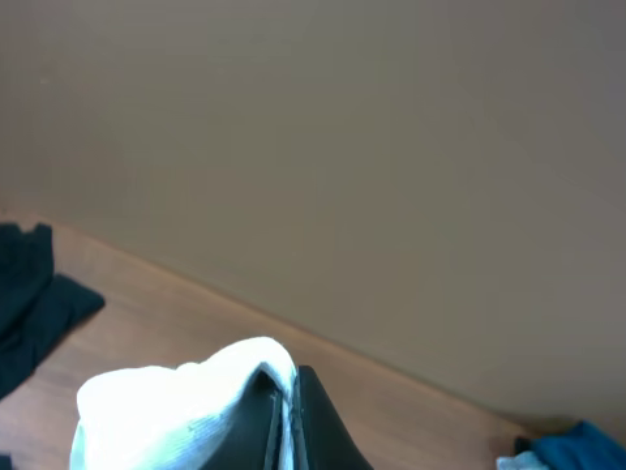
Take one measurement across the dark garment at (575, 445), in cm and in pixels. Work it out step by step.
Actual span ≈ 16.8 cm
Edges: (515, 445), (618, 445)
Apparent span = 618 - 515 = 103 px
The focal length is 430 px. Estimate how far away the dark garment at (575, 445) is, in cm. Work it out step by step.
Depth = focal length × actual span / apparent span = 430 × 16.8 / 103 = 70.1 cm
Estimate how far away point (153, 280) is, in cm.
70.4
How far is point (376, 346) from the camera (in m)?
0.760
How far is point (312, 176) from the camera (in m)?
0.587
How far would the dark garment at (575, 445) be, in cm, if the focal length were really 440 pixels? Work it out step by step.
Depth = focal length × actual span / apparent span = 440 × 16.8 / 103 = 71.8 cm
